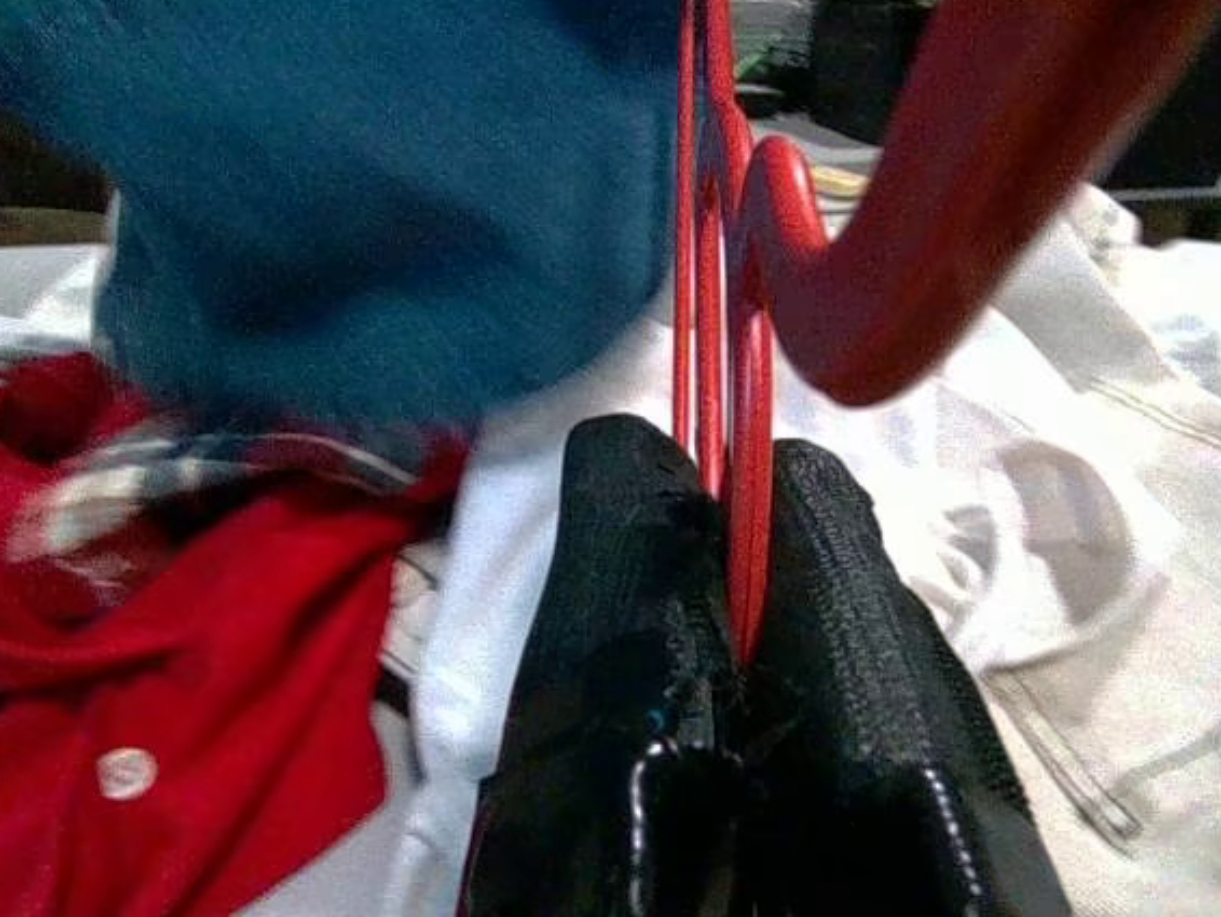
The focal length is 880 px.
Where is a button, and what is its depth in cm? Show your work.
Location: (128, 771)
Edge pixels: (98, 773), (156, 773)
Apparent size = 156 - 98 = 58 px
Physical size ≈ 1.3 cm
Depth = focal length × physical size / apparent size = 880 × 1.3 / 58 = 19.7 cm
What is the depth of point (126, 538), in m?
0.225
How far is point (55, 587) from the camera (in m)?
0.224
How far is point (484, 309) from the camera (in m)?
0.218
